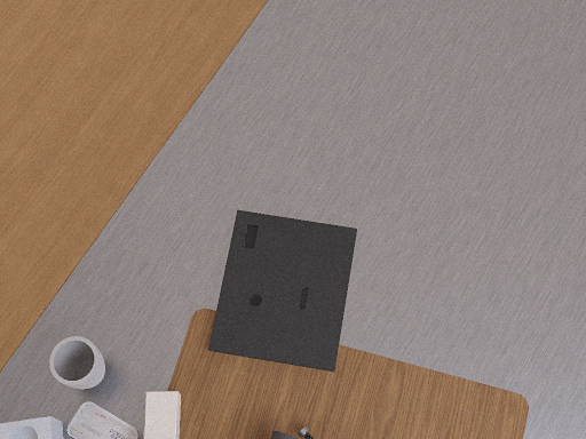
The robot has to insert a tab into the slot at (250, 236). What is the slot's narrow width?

13mm

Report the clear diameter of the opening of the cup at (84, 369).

44mm

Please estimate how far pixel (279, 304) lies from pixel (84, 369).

238mm

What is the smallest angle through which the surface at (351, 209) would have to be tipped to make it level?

0°

